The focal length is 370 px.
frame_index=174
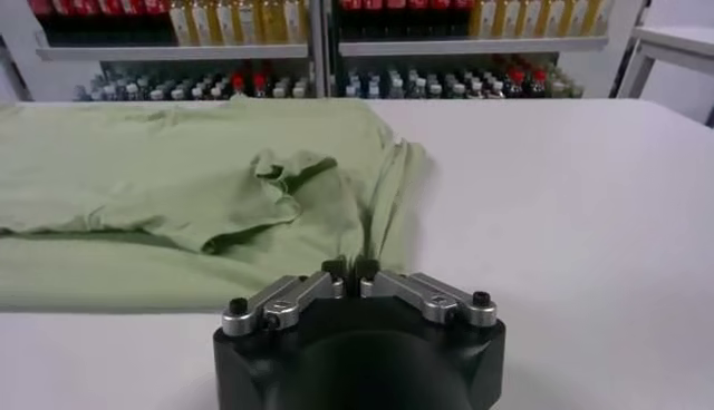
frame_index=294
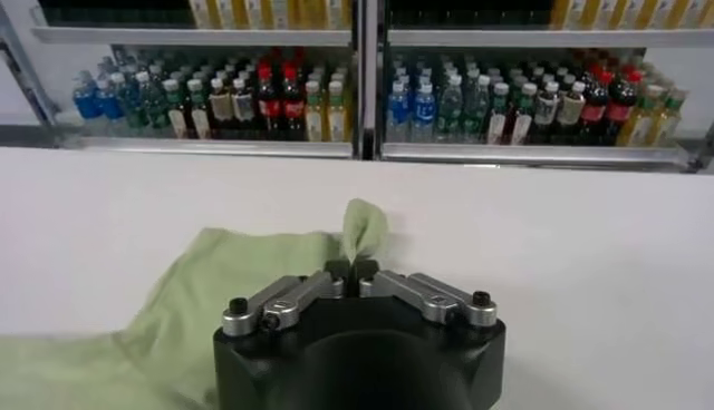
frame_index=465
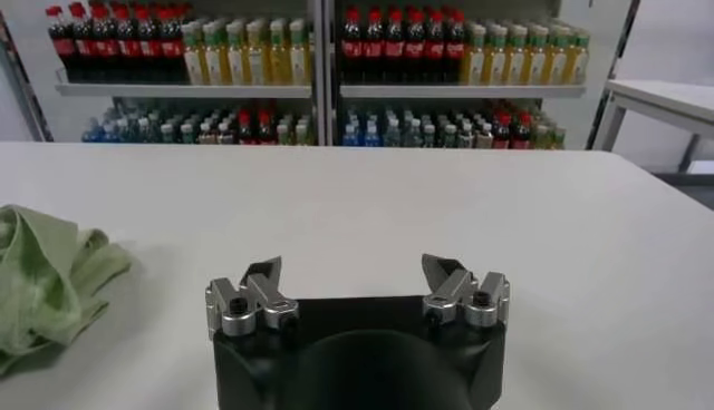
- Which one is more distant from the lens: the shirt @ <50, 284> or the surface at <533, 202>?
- The surface at <533, 202>
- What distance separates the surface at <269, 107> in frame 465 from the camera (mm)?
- 1449mm
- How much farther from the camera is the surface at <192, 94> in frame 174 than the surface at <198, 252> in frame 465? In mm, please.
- 928mm
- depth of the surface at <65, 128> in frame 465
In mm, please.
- 1368mm
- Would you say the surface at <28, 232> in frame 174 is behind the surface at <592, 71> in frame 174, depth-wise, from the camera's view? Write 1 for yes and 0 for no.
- 0
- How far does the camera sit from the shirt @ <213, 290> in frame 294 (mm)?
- 214mm
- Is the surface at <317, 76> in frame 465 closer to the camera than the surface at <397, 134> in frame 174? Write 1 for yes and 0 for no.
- 0
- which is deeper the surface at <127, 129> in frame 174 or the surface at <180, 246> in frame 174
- The surface at <127, 129> in frame 174
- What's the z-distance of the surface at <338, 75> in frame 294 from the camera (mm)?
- 1104mm
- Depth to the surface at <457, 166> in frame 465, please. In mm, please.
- 515mm
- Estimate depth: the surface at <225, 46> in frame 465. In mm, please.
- 1245mm
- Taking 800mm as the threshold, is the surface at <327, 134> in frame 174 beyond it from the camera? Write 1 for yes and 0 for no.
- 0
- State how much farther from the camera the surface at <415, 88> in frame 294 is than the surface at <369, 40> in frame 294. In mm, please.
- 215mm
